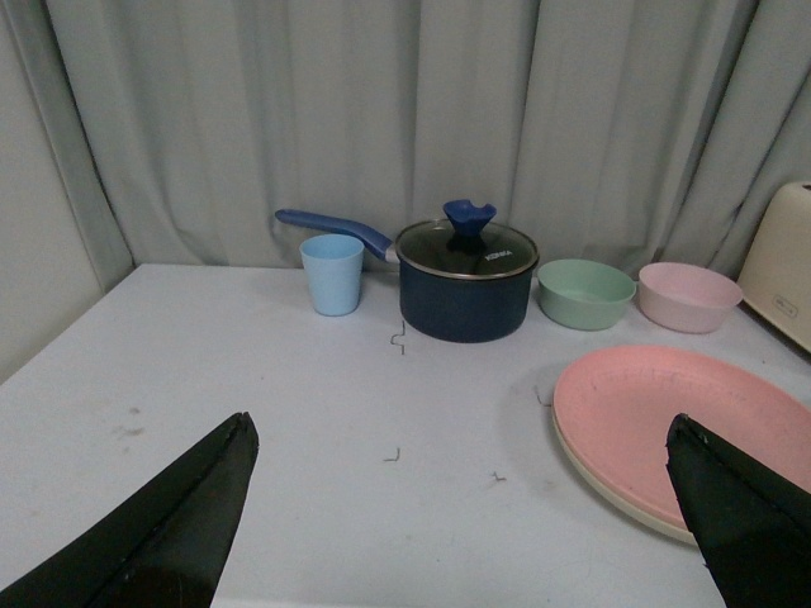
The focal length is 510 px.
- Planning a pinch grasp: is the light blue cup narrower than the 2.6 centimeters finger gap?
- Nope.
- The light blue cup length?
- 10.3 centimeters.
